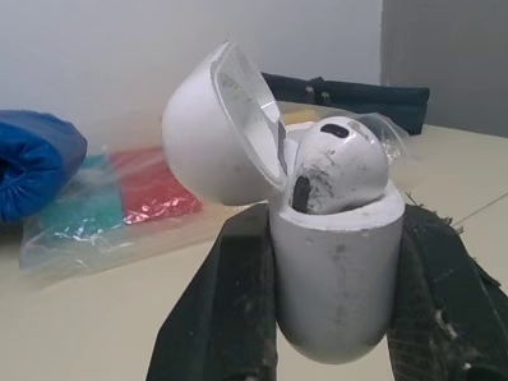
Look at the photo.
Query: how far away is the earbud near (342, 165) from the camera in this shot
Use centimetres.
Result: 7.1 cm
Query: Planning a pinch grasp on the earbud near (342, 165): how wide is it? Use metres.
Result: 0.014 m
